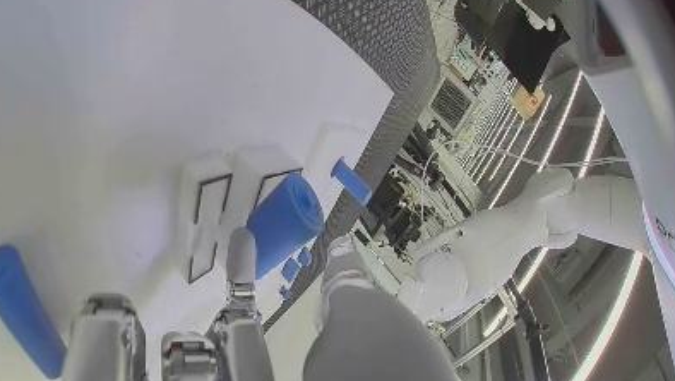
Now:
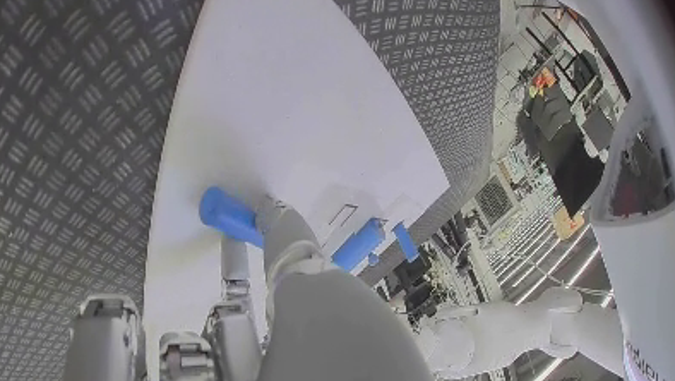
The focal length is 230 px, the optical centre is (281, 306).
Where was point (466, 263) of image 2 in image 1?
[438, 175]
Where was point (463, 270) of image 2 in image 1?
[436, 183]
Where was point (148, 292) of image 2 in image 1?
out of view
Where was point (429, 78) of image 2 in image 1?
out of view
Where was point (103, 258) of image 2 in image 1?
out of view
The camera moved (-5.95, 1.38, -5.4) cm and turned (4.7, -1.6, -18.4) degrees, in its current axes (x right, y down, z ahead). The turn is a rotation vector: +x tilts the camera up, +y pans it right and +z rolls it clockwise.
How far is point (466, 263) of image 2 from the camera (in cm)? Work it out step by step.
Match in image 1: (438, 175)
Lens distortion: too large to triangulate
Estimated depth ~ 64.9 cm
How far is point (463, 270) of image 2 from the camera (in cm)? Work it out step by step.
Match in image 1: (436, 183)
Lens distortion: too large to triangulate
Estimated depth ~ 65.5 cm
